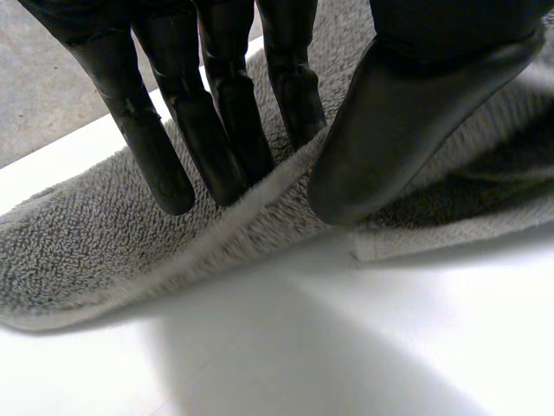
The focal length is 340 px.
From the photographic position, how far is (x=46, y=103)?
501mm

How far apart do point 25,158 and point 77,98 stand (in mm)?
118

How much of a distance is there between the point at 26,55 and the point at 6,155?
0.145 m

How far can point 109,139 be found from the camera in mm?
476

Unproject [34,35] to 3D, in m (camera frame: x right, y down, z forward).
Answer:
(-0.341, -0.245, 0.471)

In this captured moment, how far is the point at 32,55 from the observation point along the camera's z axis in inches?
18.74

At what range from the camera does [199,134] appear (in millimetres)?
129

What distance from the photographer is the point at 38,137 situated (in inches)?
19.96

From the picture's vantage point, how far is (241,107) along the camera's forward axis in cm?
13.9

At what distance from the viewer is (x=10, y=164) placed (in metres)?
0.495

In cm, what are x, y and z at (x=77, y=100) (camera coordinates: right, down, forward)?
(-31.1, -17.2, 52.4)

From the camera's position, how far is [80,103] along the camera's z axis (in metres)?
0.527

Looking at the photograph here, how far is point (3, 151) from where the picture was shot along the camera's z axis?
48.7cm

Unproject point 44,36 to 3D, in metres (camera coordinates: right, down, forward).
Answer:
(-0.331, -0.247, 0.479)
